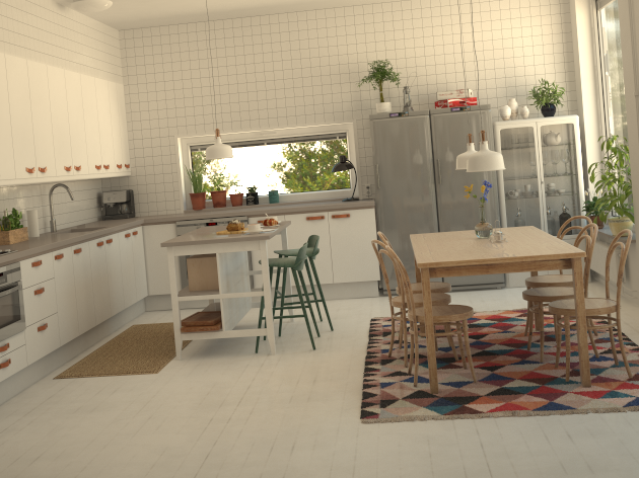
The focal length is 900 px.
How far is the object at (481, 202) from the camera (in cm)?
598.2
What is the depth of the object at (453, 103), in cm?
874.9
